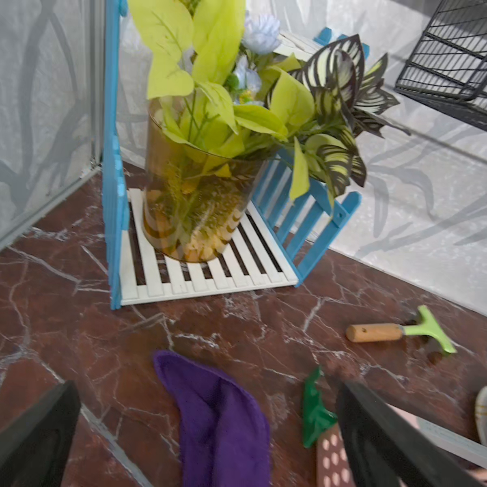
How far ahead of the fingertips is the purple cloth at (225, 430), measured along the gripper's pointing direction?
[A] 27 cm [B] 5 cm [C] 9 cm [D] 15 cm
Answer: C
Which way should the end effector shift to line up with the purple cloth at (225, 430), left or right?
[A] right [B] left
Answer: A
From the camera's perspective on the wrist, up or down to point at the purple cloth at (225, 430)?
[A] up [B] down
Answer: B
